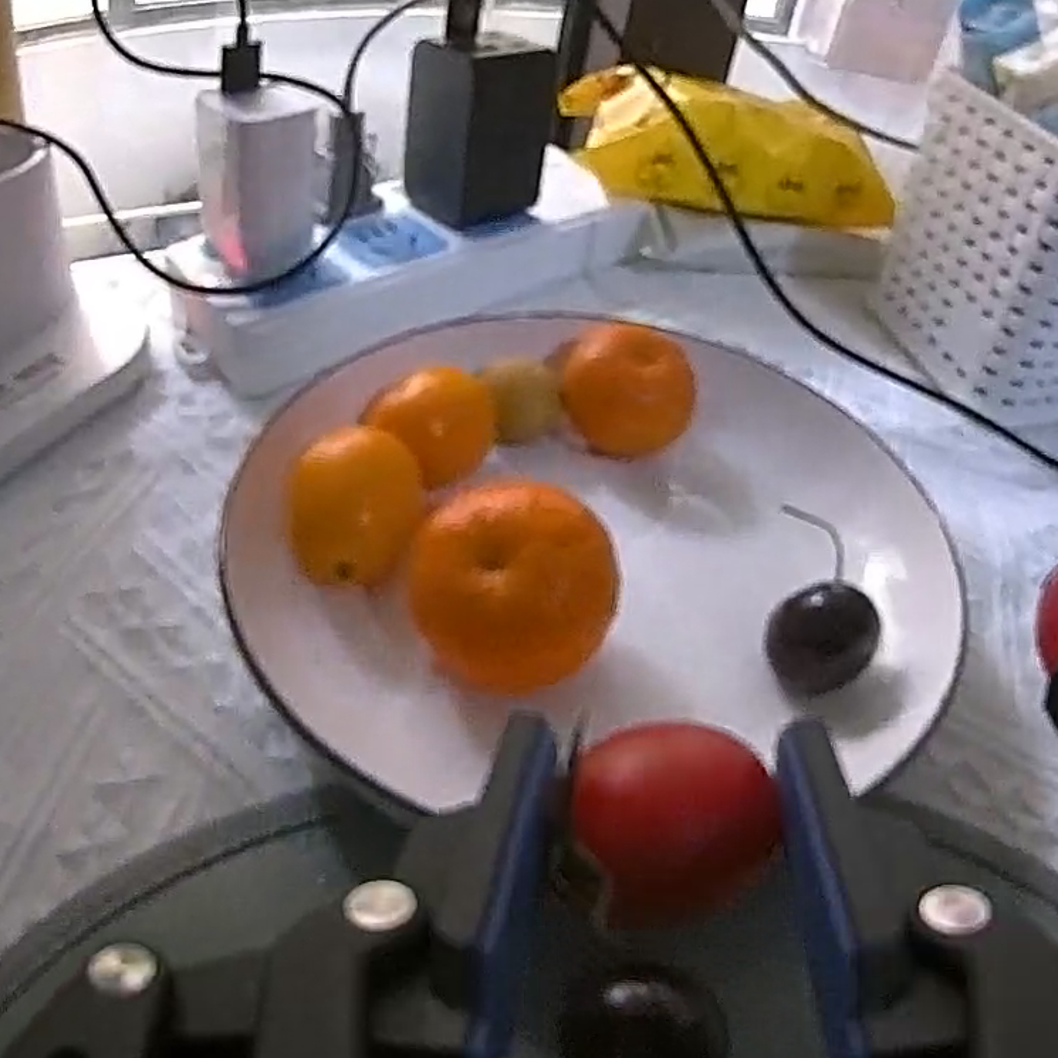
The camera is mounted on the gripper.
**Question:** Which side edge of the image is the white plate at column 709, row 551 not close to, left or right?
**Answer:** left

**Question:** Applying a synthetic depth-of-field filter focused right near the lens, which would lose more detail, the dark cherry at column 827, row 628 or the red fruit at column 669, row 801?
**Answer:** the dark cherry

**Question:** Which half of the photo should I crop off to remove the dark cherry at column 827, row 628, right or left?
**Answer:** right

**Question:** If the gripper traveled in a straight line from the camera to each object, which trip would be shorter, the red fruit at column 669, row 801 or the dark cherry at column 827, row 628?
**Answer:** the red fruit

